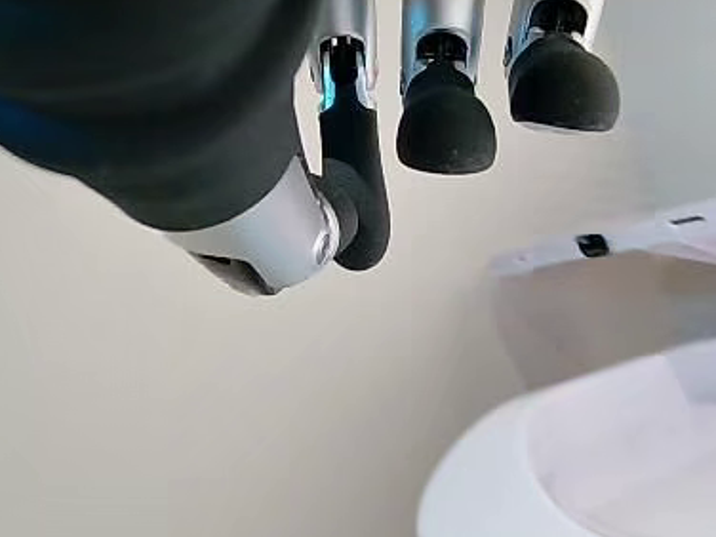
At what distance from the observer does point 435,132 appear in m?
0.109

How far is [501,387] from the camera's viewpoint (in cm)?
64.3

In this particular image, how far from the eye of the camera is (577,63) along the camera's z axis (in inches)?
3.86

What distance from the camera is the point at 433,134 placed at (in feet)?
0.357

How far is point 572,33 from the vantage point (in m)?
0.101
